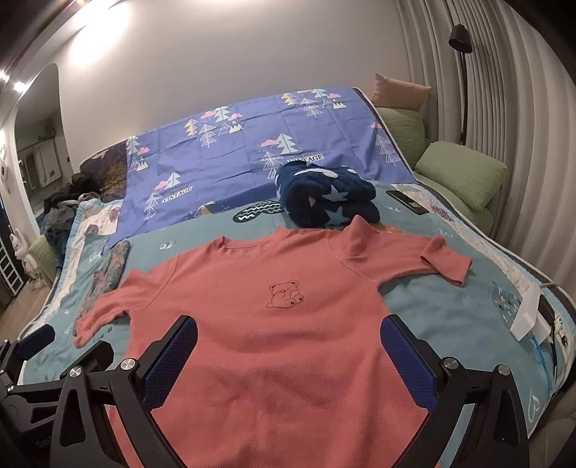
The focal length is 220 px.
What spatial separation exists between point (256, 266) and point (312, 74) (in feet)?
4.183

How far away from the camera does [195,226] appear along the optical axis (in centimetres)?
48.8

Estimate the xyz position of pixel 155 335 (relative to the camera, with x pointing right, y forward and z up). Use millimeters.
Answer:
(-173, 240, -109)

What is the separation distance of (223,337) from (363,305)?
6.68 inches

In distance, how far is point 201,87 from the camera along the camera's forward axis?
3.155 feet

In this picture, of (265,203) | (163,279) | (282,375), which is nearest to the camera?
(282,375)

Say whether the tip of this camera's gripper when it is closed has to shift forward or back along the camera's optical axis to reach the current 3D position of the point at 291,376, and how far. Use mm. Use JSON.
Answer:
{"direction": "forward", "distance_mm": 64}

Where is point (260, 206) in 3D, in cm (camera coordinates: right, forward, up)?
(-6.6, 53.8, 11.2)

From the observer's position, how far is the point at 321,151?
0.916m

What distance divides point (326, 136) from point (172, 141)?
2.716 ft

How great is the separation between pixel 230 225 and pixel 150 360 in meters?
0.427

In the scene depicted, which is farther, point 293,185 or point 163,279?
point 293,185

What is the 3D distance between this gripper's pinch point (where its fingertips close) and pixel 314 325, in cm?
12.0

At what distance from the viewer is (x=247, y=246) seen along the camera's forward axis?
393 millimetres

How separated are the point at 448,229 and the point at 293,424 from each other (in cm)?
55.7

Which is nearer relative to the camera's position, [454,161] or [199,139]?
[454,161]

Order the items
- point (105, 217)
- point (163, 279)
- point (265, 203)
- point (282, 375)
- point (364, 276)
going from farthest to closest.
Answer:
point (105, 217) > point (265, 203) > point (163, 279) > point (364, 276) > point (282, 375)

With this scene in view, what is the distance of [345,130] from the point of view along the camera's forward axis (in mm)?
956

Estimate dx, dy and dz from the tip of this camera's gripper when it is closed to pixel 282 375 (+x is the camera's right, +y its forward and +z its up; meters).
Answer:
(-0.006, 0.065, -0.084)

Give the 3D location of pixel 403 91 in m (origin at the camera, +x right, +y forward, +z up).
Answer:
(0.685, 0.924, 0.954)

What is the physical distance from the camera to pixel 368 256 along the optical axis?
1.075 feet

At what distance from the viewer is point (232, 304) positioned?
0.282m

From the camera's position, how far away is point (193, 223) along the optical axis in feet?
1.658

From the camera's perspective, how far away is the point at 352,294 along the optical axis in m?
0.264

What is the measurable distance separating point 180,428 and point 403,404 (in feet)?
0.706

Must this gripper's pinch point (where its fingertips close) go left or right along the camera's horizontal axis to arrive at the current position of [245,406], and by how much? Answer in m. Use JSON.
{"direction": "left", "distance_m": 0.041}

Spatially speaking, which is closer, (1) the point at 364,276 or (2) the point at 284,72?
(1) the point at 364,276
